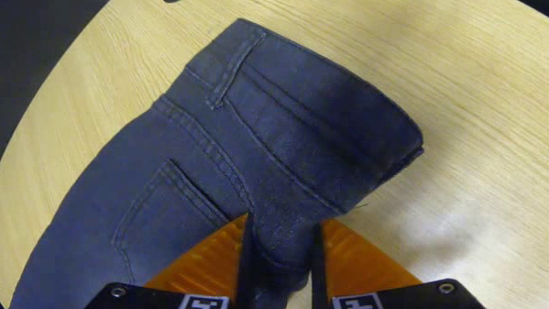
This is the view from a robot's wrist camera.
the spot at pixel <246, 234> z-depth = 13 cm.
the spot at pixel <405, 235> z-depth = 15 cm.
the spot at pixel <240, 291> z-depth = 9 cm.
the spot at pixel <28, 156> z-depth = 31 cm.
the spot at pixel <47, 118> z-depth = 30 cm.
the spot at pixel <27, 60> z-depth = 29 cm.
